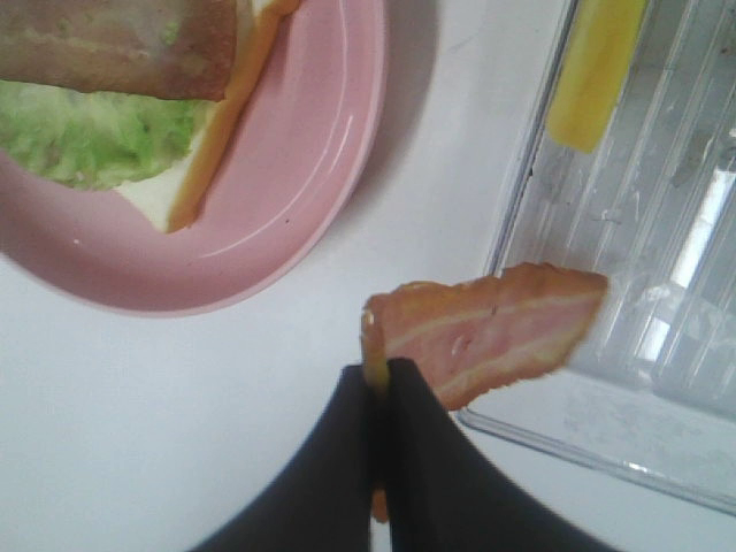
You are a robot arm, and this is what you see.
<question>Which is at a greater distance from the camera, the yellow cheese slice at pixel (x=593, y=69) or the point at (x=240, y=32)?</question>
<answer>the point at (x=240, y=32)</answer>
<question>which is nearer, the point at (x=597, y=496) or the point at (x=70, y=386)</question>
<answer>the point at (x=597, y=496)</answer>
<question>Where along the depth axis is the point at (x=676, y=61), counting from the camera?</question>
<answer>18.8 centimeters</answer>
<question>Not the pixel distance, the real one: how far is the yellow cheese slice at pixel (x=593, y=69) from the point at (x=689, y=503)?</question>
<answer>19.2 centimeters</answer>
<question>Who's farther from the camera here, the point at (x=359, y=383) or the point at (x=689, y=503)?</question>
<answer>the point at (x=689, y=503)</answer>
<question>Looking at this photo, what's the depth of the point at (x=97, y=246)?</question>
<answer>24.9 centimeters</answer>
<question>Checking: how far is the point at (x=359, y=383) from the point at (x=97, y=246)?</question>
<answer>18.6 centimeters</answer>
